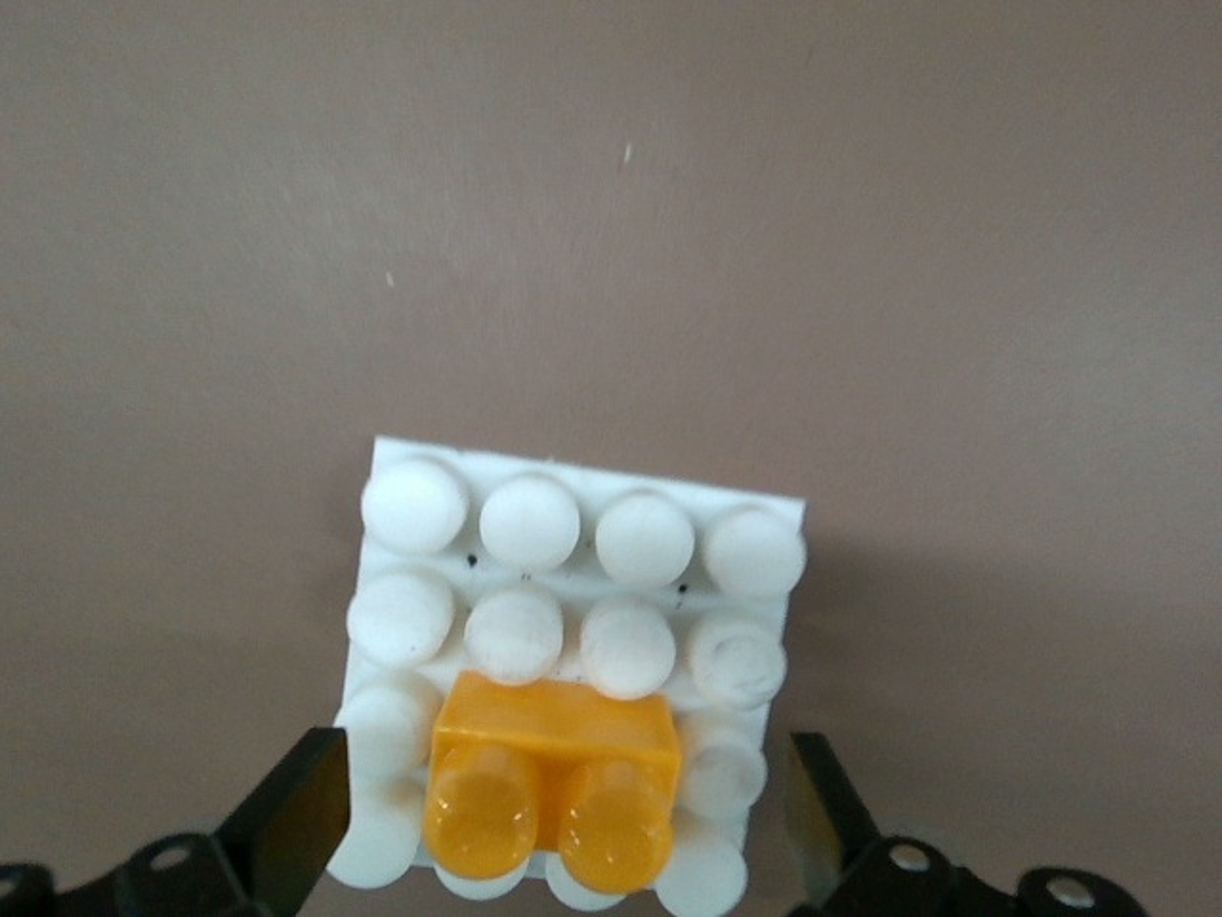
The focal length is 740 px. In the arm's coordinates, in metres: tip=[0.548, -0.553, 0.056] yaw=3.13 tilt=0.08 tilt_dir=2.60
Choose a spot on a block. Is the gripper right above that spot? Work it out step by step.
Block: at (566, 629)
Where the gripper would land: (569, 659)
Gap right in the picture ≈ 0.000 m
Gap up in the picture ≈ 0.008 m
Picture right, in the arm's axes = (cos(yaw), sin(yaw)) = (cos(3.13), sin(3.13)) = (-1.000, 0.012)
Picture up, in the arm's axes = (-sin(yaw), cos(yaw)) = (-0.012, -1.000)
Move = gap right × picture right + gap up × picture up = 0.000 × (-1.000, 0.012) + 0.008 × (-0.012, -1.000) = (0.000, -0.008) m
Target = tip + move = (0.548, -0.553) + (0.000, -0.008) = (0.548, -0.561) m
Length of the move = √(0.000² + (-0.008)²) = 0.008 m
Lined up (within 0.02 m)? 0.008 < 0.02, so yes
